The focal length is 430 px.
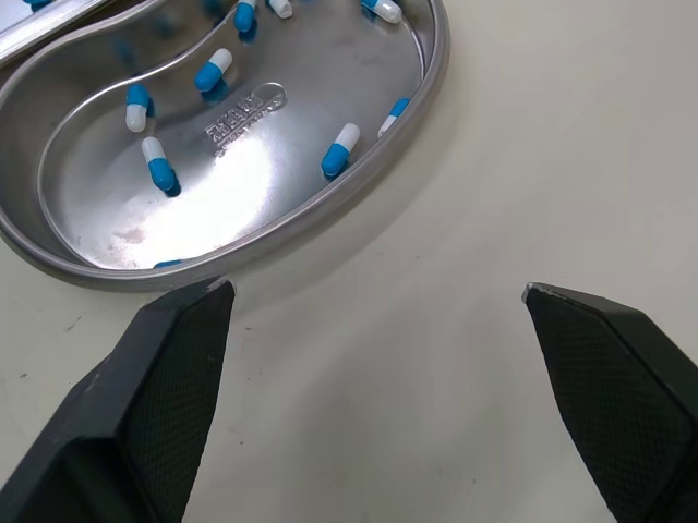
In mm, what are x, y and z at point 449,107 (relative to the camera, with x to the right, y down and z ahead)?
(39, -63, 170)

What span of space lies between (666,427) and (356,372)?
0.281ft

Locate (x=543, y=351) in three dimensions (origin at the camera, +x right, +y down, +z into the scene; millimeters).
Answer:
(44, 20, 97)

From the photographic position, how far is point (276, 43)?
17.9cm

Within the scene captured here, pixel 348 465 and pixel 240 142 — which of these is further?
pixel 240 142

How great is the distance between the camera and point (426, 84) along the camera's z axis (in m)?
0.147

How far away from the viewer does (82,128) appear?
0.166 m

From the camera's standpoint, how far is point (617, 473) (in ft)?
0.230

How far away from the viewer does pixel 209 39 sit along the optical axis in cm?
17.9

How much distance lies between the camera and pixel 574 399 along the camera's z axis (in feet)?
0.273

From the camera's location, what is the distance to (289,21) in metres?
0.182

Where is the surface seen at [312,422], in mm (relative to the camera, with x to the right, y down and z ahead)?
(-12, 47, 126)

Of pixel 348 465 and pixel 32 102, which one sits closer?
pixel 348 465

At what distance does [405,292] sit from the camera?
5.66 inches

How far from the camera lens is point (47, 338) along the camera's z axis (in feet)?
0.463

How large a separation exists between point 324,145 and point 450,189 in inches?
1.99

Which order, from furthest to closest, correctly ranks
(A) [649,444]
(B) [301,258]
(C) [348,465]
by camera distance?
(B) [301,258]
(C) [348,465]
(A) [649,444]

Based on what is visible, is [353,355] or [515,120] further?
[515,120]

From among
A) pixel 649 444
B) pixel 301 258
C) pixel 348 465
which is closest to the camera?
pixel 649 444

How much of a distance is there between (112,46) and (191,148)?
4.8 cm

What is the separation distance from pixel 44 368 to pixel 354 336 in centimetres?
10.2

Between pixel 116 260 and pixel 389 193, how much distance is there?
0.100m

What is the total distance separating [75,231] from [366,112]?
11.7 cm
